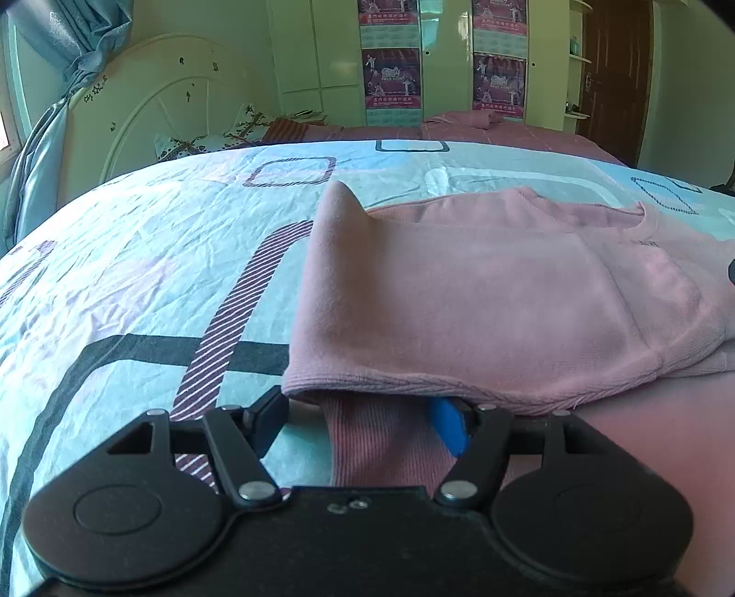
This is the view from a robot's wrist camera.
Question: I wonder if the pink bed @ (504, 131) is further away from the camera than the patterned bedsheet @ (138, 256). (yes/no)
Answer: yes

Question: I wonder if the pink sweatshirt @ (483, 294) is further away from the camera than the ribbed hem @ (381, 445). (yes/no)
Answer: yes

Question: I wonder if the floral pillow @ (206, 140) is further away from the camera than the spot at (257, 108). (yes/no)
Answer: no

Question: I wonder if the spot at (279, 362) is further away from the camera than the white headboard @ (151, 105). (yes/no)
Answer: no

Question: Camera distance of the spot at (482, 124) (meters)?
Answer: It's roughly 1.429 m from the lens.

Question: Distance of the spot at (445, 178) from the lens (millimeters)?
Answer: Maybe 352 mm.

